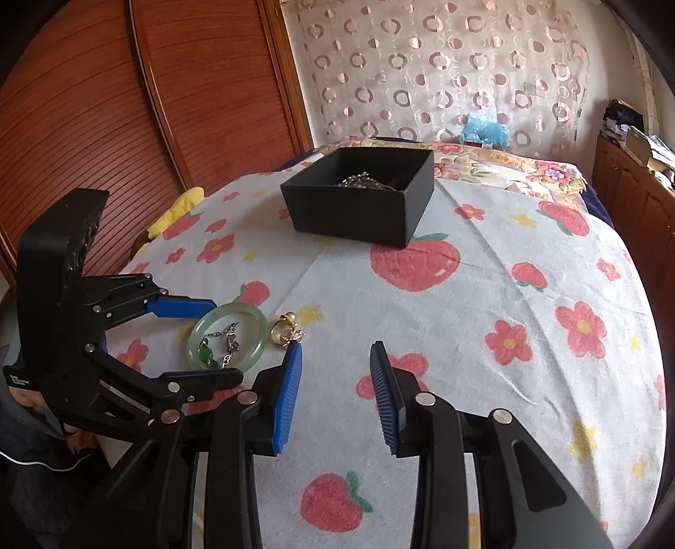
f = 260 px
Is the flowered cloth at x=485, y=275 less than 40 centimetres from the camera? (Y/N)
Y.

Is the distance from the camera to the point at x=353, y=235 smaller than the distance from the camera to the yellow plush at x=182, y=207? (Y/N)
Y.

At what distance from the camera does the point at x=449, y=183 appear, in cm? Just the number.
30.5

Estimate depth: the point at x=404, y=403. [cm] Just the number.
7.5

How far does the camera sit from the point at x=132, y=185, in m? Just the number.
0.629

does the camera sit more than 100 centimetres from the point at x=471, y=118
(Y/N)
Y.

